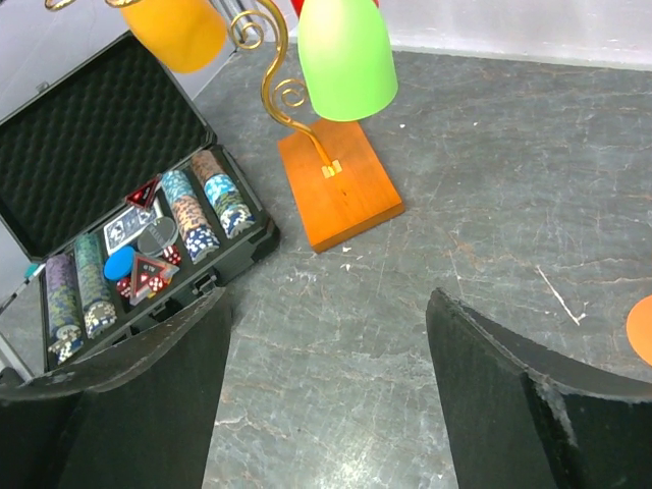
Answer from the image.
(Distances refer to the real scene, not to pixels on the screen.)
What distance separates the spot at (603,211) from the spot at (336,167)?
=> 31.0 cm.
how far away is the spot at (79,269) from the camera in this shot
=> 59.8 cm.
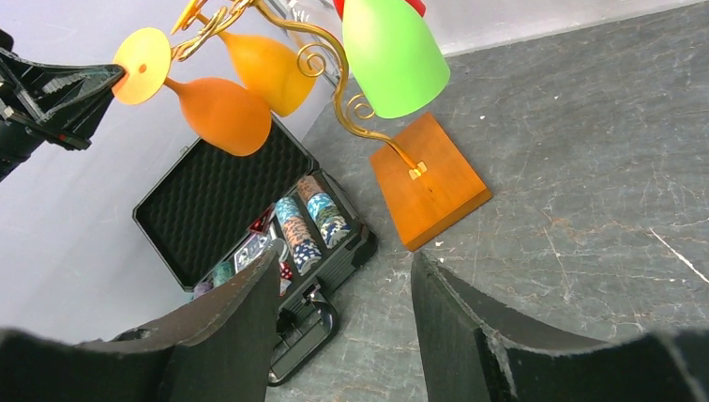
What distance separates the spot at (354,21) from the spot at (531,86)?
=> 31.0 cm.
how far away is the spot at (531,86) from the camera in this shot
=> 54.4 cm.
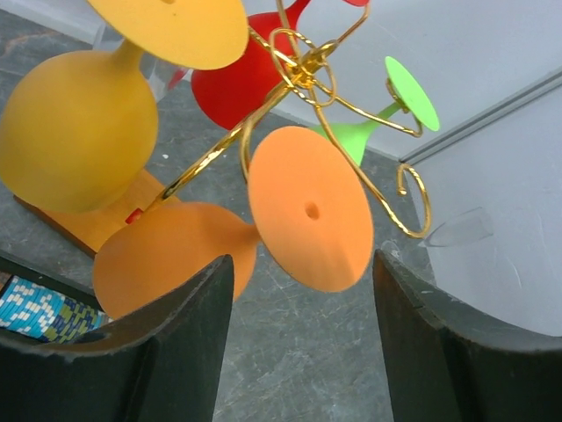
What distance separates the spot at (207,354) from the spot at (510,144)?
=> 90.5 cm.
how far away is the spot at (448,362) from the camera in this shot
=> 6.9 cm.
